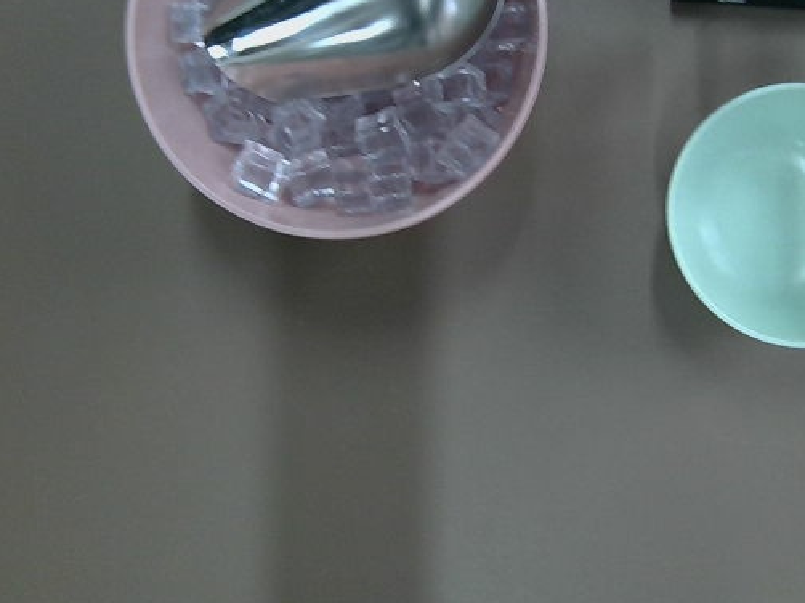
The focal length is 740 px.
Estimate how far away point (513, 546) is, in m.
0.427
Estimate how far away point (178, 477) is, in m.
0.432
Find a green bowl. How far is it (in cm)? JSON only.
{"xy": [800, 199], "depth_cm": 43.3}
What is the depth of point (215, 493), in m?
0.431
